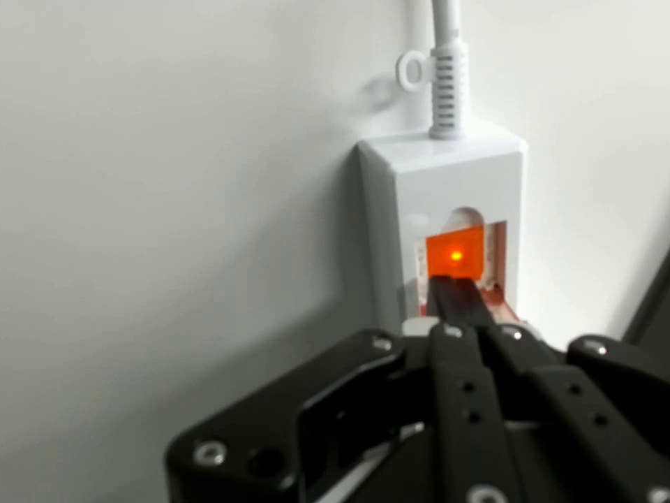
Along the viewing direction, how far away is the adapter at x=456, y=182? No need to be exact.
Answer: 18 centimeters
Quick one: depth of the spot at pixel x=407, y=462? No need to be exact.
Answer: 9 centimeters
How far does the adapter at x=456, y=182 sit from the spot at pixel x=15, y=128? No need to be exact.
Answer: 15 centimeters
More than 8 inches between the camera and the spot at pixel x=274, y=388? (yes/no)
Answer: no
